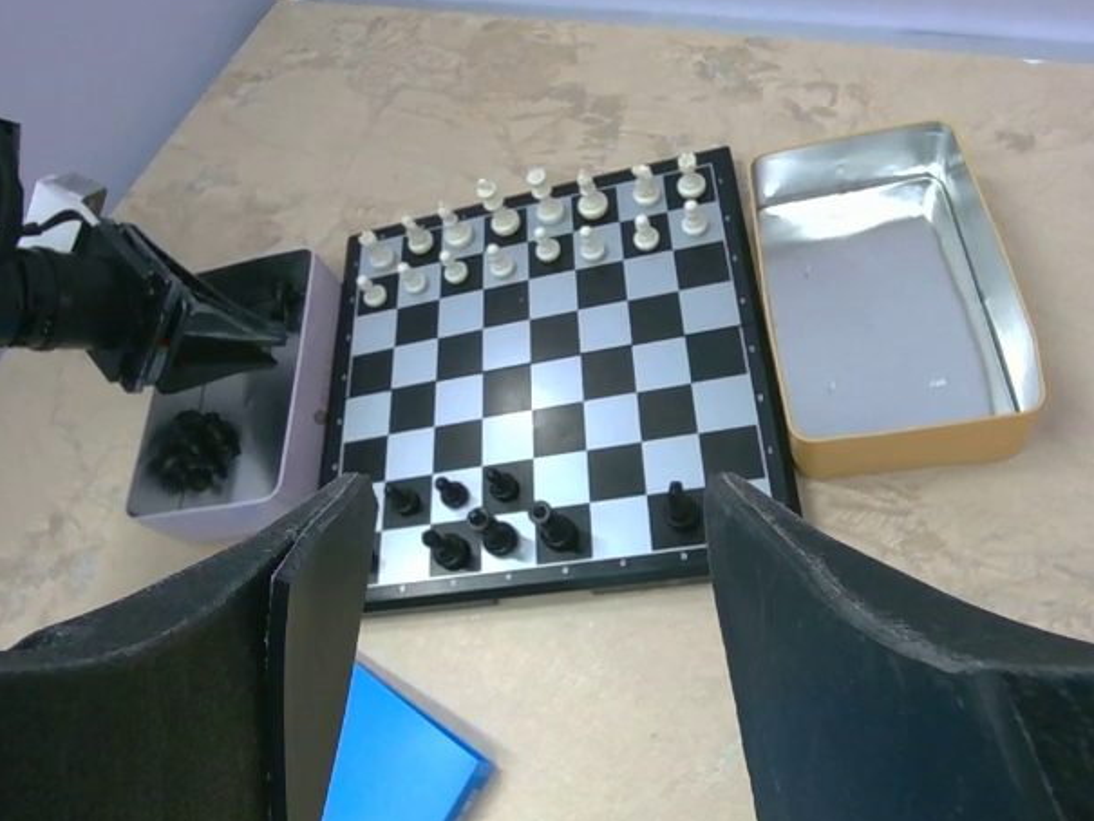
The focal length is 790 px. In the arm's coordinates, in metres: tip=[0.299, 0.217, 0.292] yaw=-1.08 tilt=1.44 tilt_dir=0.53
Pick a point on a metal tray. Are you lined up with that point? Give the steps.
Metal tray: pixel (895, 313)
Where the gripper would land, going straight down: (719, 718)
Gap right in the picture ≈ 0.124 m
Gap up in the picture ≈ 0.208 m
Picture right, in the arm's axes = (cos(yaw), sin(yaw)) = (cos(-1.08), sin(-1.08)) = (0.471, -0.882)
Picture up, in the arm's axes = (-sin(yaw), cos(yaw)) = (0.882, 0.471)
Move = gap right × picture right + gap up × picture up = 0.124 × (0.471, -0.882) + 0.208 × (0.882, 0.471) = (0.242, -0.011) m
Goal = tip + move = (0.299, 0.217) + (0.242, -0.011) = (0.541, 0.206) m
Length of the move = √(0.242² + (-0.011)²) = 0.242 m
Lined up (within 0.02 m)? 0.242 ≥ 0.02, so no
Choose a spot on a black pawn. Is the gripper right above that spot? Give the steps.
Black pawn: pixel (556, 527)
Where the gripper would land, going straight down: (719, 718)
Gap right in the picture ≈ -0.073 m
Gap up in the picture ≈ 0.097 m
Picture right, in the arm's axes = (cos(yaw), sin(yaw)) = (cos(-1.08), sin(-1.08)) = (0.471, -0.882)
Picture up, in the arm's axes = (-sin(yaw), cos(yaw)) = (0.882, 0.471)
Move = gap right × picture right + gap up × picture up = -0.073 × (0.471, -0.882) + 0.097 × (0.882, 0.471) = (0.051, 0.110) m
Goal = tip + move = (0.299, 0.217) + (0.051, 0.110) = (0.350, 0.327) m
Length of the move = √(0.051² + 0.110²) = 0.121 m
Lined up (within 0.02 m)? 0.121 ≥ 0.02, so no
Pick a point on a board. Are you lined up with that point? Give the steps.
Board: pixel (572, 377)
Where the gripper would land, going straight down: (719, 718)
Gap right in the picture ≈ -0.063 m
Gap up in the picture ≈ 0.192 m
Picture right, in the arm's axes = (cos(yaw), sin(yaw)) = (cos(-1.08), sin(-1.08)) = (0.471, -0.882)
Picture up, in the arm's axes = (-sin(yaw), cos(yaw)) = (0.882, 0.471)
Move = gap right × picture right + gap up × picture up = -0.063 × (0.471, -0.882) + 0.192 × (0.882, 0.471) = (0.140, 0.146) m
Goal = tip + move = (0.299, 0.217) + (0.140, 0.146) = (0.439, 0.363) m
Length of the move = √(0.140² + 0.146²) = 0.202 m
Lined up (within 0.02 m)? 0.202 ≥ 0.02, so no
